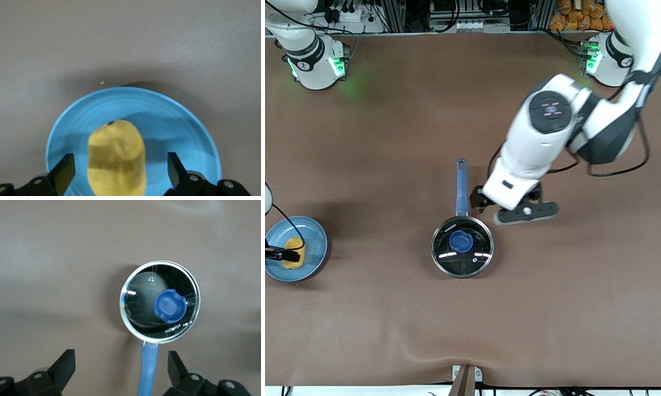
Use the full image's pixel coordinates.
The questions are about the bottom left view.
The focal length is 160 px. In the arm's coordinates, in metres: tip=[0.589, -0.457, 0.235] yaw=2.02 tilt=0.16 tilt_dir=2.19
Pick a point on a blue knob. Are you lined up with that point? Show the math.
Blue knob: pixel (170, 305)
Where the gripper would land: (112, 318)
Gap right in the image ≈ 0.100 m
Gap up in the image ≈ 0.043 m
Image right, in the arm's axes = (cos(yaw), sin(yaw)) = (cos(2.02), sin(2.02)) = (-0.434, 0.901)
Image up, in the arm's axes = (-sin(yaw), cos(yaw)) = (-0.901, -0.434)
Move = gap right · image right + gap up · image up = 0.100 · (-0.434, 0.901) + 0.043 · (-0.901, -0.434) = (-0.082, 0.071) m
New position = tip + move = (0.589, -0.457) + (-0.082, 0.071) = (0.507, -0.386) m
Distance to move = √((-0.082)² + 0.071²) = 0.108 m
Lined up (within 0.02 m)? 0.108 ≥ 0.02, so no
